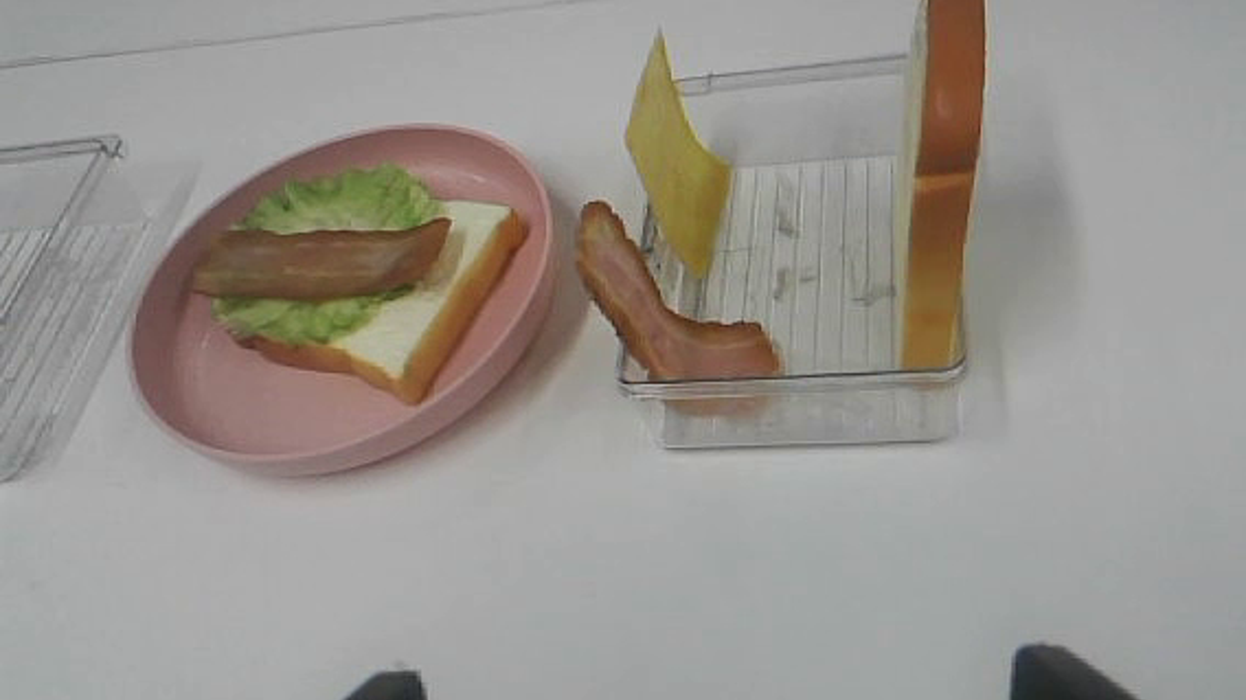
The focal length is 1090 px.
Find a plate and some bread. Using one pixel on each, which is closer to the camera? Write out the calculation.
Plate: at (255, 413), depth ≈ 50.1 cm
Bread: at (937, 154), depth ≈ 36.3 cm
Comparison: 36.3 < 50.1
Closer to the camera: bread
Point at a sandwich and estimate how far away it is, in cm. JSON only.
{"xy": [358, 275], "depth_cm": 50.3}
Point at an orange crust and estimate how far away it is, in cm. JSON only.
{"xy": [461, 308], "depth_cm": 50.3}
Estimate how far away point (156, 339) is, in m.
0.517
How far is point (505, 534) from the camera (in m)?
0.445
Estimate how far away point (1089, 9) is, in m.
0.563
